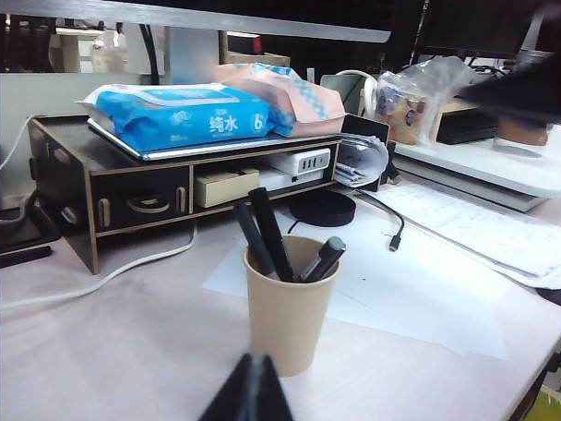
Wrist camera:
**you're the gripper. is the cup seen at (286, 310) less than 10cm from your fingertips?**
nope

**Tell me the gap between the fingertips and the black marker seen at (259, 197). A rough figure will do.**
23cm

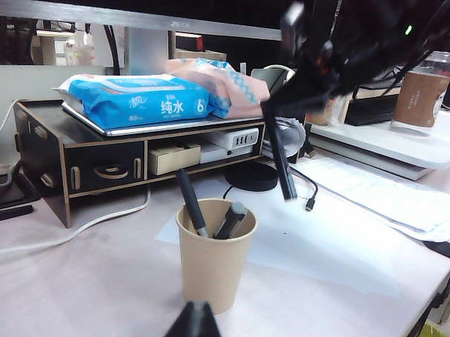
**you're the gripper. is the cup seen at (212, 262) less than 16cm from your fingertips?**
nope

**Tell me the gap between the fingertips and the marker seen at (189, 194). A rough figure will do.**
20cm

